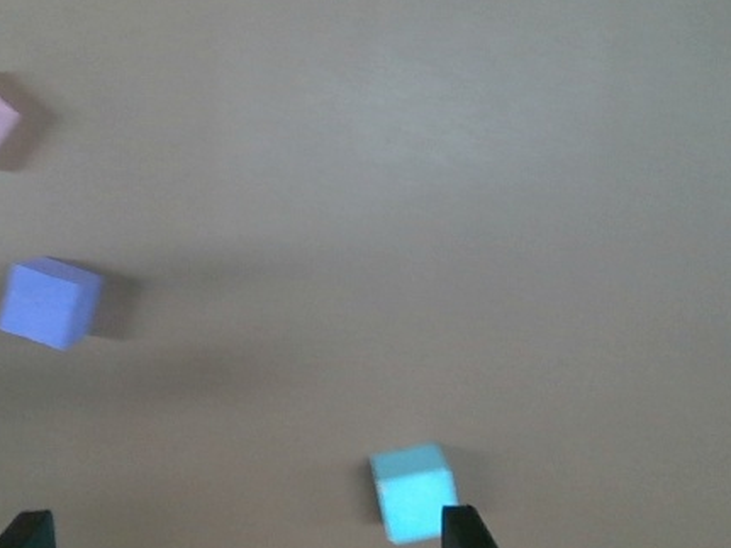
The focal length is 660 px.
Prompt: How far forward is the light-blue cube @ (412,477), measured from the fingertips along where the gripper points?
Response: 39.2 centimetres

Prompt: Would you say the light-blue cube @ (412,477) is left or right of the gripper?
Response: right

